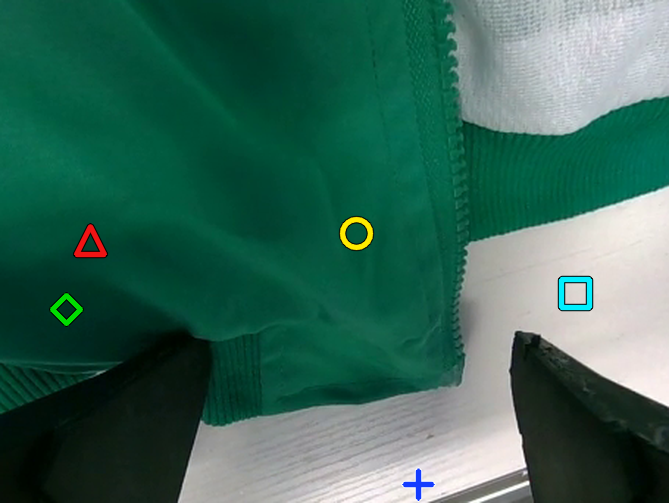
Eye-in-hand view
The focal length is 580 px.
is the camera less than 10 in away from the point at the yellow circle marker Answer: Yes.
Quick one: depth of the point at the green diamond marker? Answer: 4.7 in.
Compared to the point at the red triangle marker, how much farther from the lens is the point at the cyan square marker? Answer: 2.4 in.
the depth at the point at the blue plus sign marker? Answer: 8.1 in.
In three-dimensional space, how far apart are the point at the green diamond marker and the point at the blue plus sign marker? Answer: 5.6 in.
